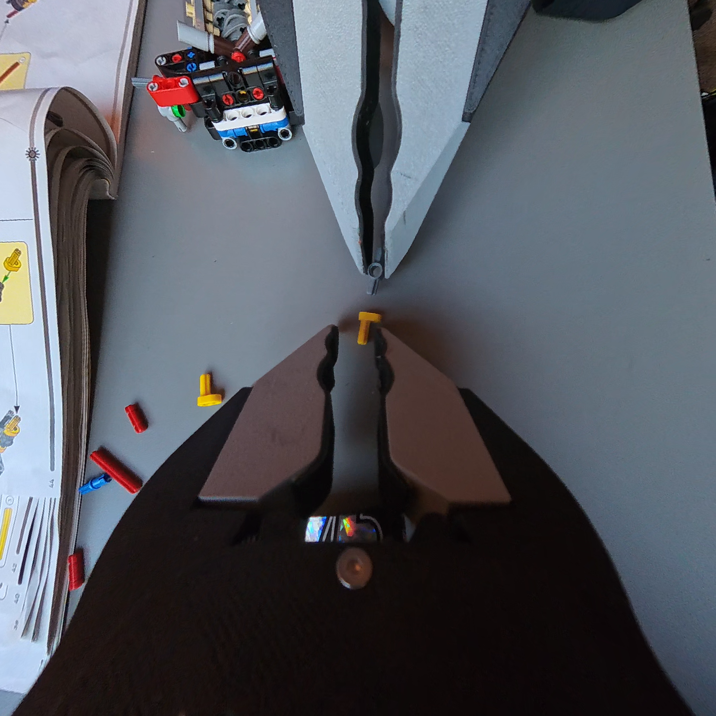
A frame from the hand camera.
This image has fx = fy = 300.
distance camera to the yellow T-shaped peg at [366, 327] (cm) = 15.1
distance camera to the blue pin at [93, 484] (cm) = 15.0
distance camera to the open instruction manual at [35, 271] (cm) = 14.2
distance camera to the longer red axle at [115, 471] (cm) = 15.1
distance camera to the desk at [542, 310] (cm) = 15.0
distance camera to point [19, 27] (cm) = 19.7
